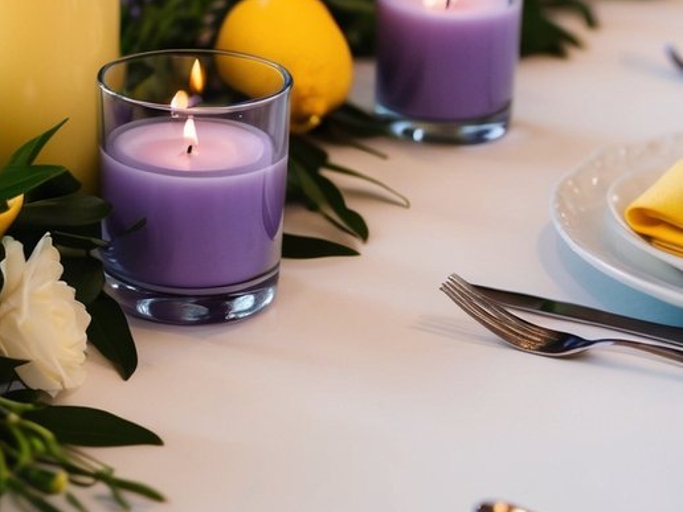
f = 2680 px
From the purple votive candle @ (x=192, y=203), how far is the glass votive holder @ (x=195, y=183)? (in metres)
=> 0.007 metres
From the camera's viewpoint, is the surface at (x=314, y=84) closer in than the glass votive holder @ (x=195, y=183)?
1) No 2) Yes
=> 1) No
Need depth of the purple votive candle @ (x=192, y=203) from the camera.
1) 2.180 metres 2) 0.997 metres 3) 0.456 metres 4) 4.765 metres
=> 2) 0.997 metres
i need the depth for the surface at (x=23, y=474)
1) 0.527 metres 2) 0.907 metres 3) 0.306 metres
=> 2) 0.907 metres
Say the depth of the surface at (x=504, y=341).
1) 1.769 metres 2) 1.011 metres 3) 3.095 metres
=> 2) 1.011 metres
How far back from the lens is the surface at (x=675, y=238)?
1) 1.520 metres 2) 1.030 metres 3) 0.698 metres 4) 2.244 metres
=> 2) 1.030 metres
